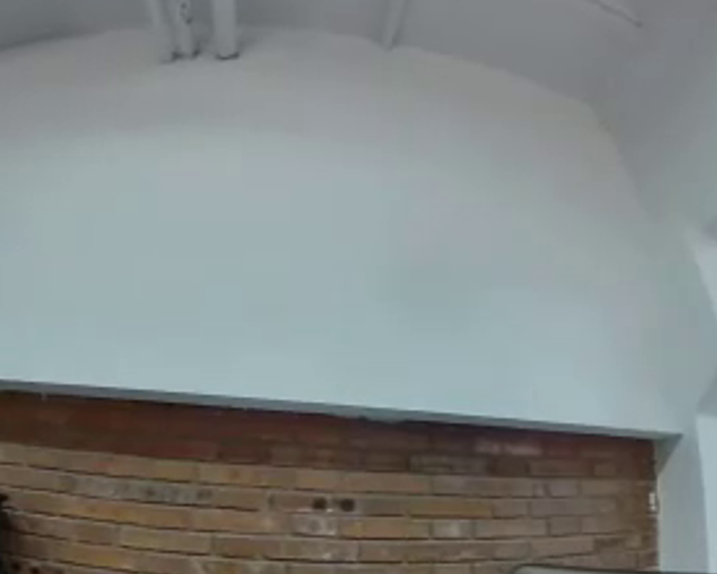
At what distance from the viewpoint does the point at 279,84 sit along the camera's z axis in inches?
58.32

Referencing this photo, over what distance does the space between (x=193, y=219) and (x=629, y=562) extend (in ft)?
5.535

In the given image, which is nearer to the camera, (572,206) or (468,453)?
(468,453)

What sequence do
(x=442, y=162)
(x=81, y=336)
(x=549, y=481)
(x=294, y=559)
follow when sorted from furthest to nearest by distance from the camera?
1. (x=442, y=162)
2. (x=549, y=481)
3. (x=81, y=336)
4. (x=294, y=559)

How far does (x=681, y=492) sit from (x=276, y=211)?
1.540 m

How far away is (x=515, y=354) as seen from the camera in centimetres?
102.2

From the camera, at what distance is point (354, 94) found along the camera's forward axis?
1.511m

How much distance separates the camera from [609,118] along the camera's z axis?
1851 millimetres

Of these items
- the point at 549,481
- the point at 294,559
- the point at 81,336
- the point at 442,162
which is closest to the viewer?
the point at 294,559

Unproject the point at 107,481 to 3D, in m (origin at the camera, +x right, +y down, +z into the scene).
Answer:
(-0.642, 0.443, 0.803)

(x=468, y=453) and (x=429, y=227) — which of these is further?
(x=429, y=227)

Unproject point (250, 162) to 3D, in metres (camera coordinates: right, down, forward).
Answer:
(-0.323, -0.389, 1.234)

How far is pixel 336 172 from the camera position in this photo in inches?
49.62

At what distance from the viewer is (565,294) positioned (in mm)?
1173

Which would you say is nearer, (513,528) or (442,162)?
(513,528)

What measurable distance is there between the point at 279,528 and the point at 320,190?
947mm

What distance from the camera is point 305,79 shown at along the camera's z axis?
1524mm

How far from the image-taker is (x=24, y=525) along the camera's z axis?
70.1cm

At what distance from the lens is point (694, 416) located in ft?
3.253

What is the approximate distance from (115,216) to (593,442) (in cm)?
159.6

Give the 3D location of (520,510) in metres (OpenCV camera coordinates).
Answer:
(0.466, 0.600, 0.920)

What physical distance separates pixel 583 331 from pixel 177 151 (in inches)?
53.43

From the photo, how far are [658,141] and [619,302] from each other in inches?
33.98
